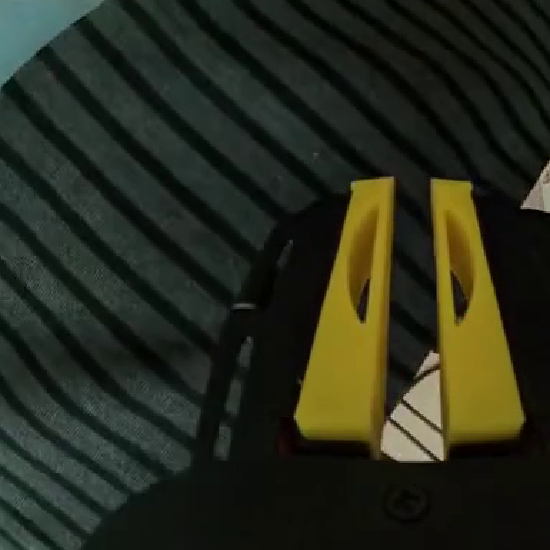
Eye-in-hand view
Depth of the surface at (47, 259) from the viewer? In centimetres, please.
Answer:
32.3 centimetres
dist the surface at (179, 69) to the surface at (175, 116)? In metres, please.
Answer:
0.046 metres
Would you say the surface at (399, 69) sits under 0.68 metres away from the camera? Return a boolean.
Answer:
True
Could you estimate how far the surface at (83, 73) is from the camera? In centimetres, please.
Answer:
33.3 centimetres
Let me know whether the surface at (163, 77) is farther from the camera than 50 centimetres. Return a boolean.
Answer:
False
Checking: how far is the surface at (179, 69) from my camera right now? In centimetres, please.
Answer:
34.8 centimetres
